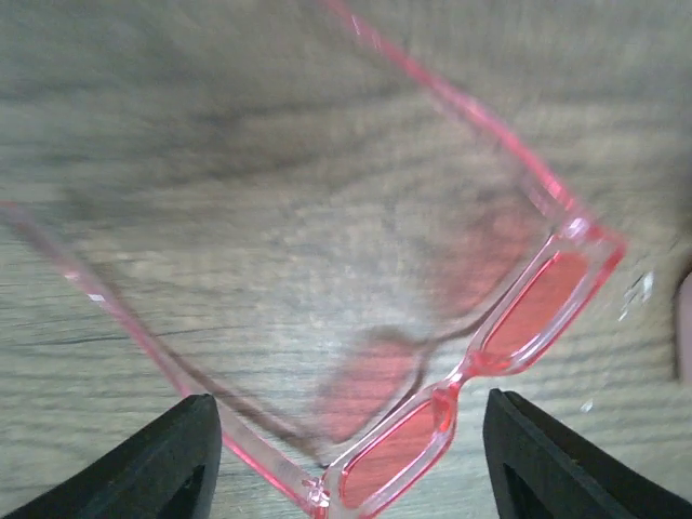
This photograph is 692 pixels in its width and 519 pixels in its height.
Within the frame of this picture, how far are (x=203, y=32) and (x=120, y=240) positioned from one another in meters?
0.076

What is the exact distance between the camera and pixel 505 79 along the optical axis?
0.528ft

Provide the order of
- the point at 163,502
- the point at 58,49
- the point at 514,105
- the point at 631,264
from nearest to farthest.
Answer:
the point at 163,502 → the point at 58,49 → the point at 514,105 → the point at 631,264

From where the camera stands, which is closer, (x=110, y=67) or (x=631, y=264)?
(x=110, y=67)

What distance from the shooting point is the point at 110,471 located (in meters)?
0.060

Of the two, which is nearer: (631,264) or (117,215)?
(117,215)

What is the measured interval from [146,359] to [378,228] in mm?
101

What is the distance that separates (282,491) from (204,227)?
0.386 feet

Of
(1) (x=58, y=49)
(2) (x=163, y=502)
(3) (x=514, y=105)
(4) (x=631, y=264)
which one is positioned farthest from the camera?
(4) (x=631, y=264)

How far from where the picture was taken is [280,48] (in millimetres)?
144

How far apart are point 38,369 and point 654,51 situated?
268 millimetres

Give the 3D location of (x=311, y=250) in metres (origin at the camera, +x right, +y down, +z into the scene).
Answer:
(-0.015, -0.005, 0.161)

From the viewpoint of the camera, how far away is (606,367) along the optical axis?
7.91 inches

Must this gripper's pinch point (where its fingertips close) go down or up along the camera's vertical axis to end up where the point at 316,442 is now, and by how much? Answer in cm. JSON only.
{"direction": "down", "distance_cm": 4.2}

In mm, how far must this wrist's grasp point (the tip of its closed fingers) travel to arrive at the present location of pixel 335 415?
89

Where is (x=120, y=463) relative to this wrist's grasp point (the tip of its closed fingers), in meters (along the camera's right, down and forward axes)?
(-0.035, -0.005, -0.032)

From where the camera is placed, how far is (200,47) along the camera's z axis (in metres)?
0.139

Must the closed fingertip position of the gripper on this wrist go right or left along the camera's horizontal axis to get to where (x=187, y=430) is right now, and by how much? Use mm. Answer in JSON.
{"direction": "left", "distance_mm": 31}

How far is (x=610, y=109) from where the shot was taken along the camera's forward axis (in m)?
0.172

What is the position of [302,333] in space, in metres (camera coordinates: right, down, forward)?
(-0.019, 0.028, 0.167)

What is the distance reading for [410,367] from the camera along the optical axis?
0.180 m

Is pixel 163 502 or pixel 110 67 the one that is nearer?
pixel 163 502

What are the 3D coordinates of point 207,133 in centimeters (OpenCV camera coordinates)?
(-4.9, -4.5, 14.5)

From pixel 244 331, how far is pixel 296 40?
0.349ft

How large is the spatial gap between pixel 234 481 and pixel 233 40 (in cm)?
17.0

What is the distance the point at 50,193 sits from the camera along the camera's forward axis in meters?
0.139

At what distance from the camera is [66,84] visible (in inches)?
5.27
